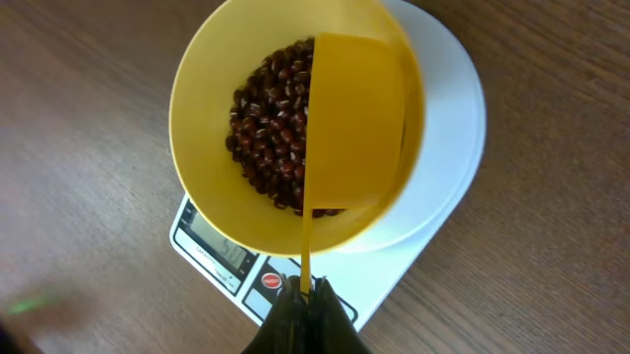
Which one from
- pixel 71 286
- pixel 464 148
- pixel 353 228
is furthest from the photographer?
pixel 71 286

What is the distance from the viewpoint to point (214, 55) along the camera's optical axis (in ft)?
0.50

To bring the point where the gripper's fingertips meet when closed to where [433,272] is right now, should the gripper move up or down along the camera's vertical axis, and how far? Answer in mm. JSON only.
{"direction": "down", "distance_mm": 25}

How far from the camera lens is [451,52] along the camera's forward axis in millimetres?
154

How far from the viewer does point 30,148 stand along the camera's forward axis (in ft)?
1.06

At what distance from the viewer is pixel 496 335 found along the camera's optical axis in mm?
186

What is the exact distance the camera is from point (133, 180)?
278 millimetres

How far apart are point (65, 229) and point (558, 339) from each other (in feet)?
1.33

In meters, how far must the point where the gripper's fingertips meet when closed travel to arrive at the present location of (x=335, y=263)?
0.10

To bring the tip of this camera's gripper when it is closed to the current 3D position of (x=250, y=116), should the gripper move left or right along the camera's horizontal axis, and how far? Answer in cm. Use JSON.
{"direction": "left", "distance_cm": 3.4}

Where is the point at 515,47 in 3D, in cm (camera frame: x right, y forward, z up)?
(11.4, 17.8, 7.3)

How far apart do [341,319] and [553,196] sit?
168 millimetres

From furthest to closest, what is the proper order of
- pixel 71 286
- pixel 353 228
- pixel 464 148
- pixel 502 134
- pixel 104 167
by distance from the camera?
pixel 71 286
pixel 104 167
pixel 502 134
pixel 464 148
pixel 353 228

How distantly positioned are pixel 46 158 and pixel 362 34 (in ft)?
1.11

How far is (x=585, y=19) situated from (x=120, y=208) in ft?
1.16

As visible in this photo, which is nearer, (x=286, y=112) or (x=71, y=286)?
(x=286, y=112)

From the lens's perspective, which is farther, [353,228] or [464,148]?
[464,148]

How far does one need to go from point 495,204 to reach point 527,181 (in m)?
0.02

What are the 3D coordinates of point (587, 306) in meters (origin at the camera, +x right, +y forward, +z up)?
(0.148, 0.171, -0.070)

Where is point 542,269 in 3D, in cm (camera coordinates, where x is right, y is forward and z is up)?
(12.9, 17.7, -5.2)

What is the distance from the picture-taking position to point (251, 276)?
220 mm

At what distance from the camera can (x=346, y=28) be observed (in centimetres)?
15.0

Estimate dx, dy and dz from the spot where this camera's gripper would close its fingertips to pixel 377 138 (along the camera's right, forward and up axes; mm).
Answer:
(21, 6, 47)

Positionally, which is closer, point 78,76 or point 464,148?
point 464,148

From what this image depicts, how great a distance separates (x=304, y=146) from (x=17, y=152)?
0.35 m

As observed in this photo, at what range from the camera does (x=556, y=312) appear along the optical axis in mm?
176

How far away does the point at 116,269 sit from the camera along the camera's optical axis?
0.29 metres
